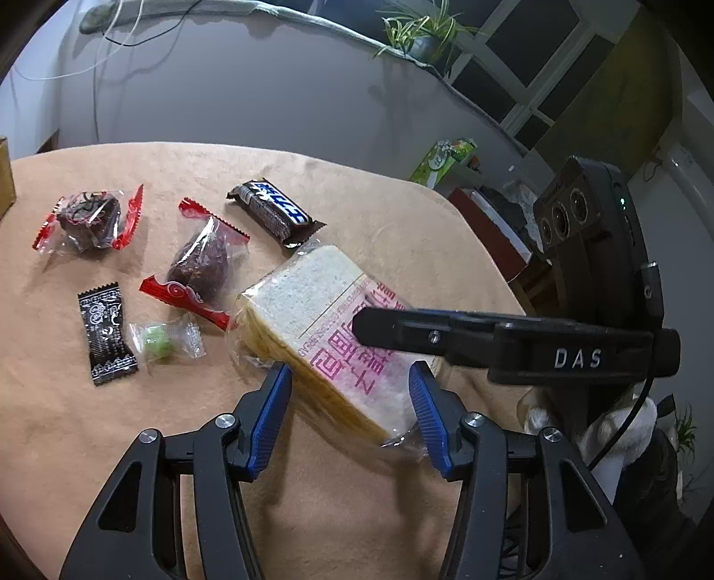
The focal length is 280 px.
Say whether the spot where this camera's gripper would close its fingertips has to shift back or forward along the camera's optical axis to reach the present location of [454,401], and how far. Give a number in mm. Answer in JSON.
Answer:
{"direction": "back", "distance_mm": 41}

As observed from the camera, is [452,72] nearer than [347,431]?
No

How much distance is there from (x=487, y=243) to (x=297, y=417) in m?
0.759

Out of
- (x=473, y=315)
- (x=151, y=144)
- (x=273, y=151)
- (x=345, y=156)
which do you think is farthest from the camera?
(x=345, y=156)

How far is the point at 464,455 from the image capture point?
2.64 inches

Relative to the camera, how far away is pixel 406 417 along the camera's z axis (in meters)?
0.124

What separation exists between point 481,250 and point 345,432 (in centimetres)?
32.4

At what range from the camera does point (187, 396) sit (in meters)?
0.110

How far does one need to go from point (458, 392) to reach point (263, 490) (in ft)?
0.499

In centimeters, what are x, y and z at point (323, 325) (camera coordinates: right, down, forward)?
(-1.4, 1.4, 13.3)

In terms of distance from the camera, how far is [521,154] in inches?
34.89

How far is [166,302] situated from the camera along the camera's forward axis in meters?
0.112

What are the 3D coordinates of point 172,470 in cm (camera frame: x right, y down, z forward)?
(-5.7, 5.5, 6.0)

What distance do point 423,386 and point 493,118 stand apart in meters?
2.154

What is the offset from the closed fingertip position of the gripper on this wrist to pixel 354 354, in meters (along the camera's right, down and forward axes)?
(0.001, -0.007, 0.000)

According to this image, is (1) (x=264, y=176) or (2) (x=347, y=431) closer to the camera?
(2) (x=347, y=431)

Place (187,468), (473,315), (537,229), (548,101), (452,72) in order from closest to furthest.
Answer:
(187,468)
(473,315)
(537,229)
(452,72)
(548,101)

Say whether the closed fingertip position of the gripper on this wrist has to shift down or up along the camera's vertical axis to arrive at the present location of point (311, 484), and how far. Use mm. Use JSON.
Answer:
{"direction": "down", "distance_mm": 58}

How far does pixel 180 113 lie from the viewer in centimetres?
43.3

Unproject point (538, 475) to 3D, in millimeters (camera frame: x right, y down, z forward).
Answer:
(54, 52, 53)

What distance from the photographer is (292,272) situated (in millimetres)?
144

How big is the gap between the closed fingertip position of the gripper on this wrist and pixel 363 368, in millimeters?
6

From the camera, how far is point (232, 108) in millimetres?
483

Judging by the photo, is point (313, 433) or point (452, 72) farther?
point (452, 72)

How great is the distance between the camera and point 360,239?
0.804 feet

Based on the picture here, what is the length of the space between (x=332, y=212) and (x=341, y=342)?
15.6 centimetres

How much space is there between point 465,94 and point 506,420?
1.857m
